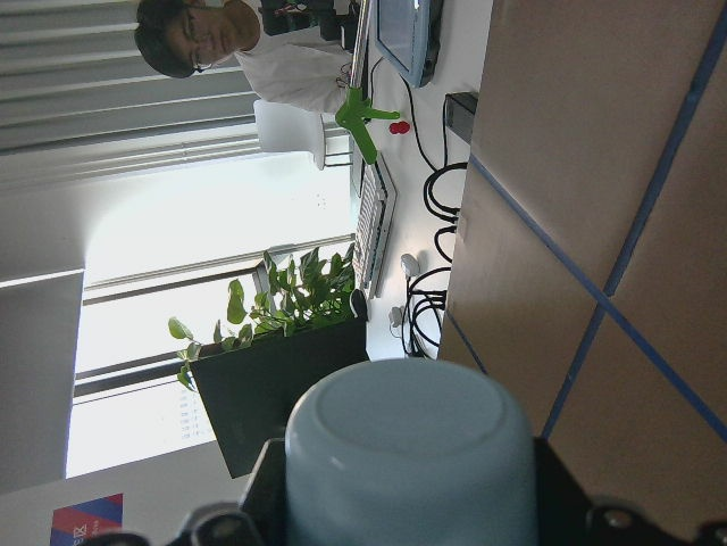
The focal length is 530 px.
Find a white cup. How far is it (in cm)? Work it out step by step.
Location: (410, 449)
Opposite edges: (286, 452), (533, 452)
Size in the image = 533 - 286 = 247 px
True size: about 5.8 cm
Distance from the camera = focal length * true size / size in the image = 530 * 5.8 / 247 = 12.4 cm
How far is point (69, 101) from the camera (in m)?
3.043
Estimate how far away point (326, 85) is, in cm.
146.9
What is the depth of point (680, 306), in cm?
34.5
